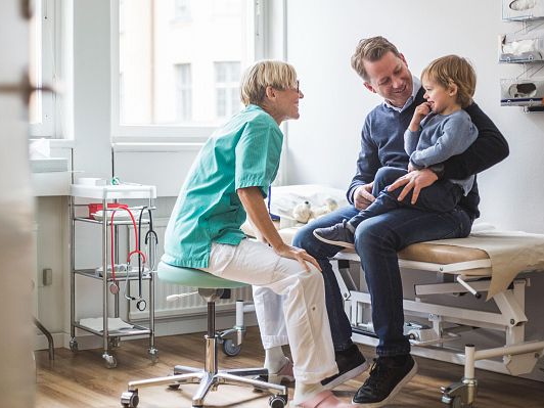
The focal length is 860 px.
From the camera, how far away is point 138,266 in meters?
3.75

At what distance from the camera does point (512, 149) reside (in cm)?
331

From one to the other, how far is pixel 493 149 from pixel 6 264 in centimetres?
260

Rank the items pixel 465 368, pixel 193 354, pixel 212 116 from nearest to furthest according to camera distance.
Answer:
1. pixel 465 368
2. pixel 193 354
3. pixel 212 116

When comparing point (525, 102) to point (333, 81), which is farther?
point (333, 81)

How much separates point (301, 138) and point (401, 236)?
62.0 inches

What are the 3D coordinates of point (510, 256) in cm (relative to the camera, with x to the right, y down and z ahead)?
(76, 17, 275)

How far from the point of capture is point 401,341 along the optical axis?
281cm

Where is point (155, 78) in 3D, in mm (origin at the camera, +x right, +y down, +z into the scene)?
(-575, -623, 4231)

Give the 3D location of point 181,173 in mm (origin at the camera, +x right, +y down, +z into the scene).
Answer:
(-436, -148, 4120)

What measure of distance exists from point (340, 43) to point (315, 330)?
1.88 meters

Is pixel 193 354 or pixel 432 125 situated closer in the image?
pixel 432 125

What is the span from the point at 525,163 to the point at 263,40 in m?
1.76

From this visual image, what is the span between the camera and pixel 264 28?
452 cm

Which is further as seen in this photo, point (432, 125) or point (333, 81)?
point (333, 81)

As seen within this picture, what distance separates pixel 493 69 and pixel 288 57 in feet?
4.46

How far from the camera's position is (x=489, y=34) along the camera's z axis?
339 centimetres

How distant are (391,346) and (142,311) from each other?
5.14 feet

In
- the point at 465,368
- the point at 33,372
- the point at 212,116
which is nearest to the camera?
the point at 33,372

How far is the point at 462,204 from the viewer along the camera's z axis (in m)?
3.06

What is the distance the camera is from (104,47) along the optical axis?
3.86 metres

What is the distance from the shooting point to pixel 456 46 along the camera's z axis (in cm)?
353

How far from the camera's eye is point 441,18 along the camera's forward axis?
359 centimetres
